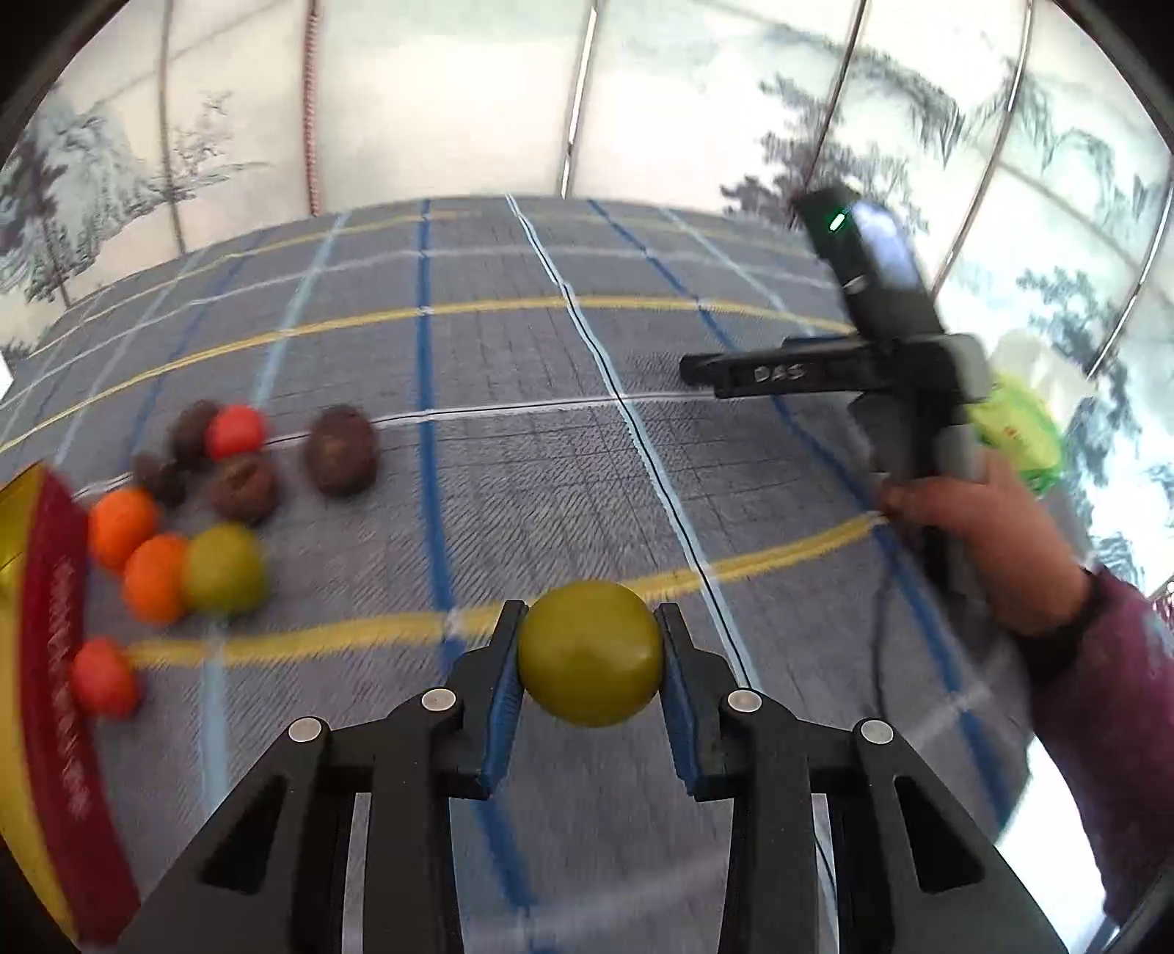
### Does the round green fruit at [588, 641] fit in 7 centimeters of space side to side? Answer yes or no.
yes

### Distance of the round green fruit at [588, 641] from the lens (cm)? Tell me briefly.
Around 9.4 centimeters.

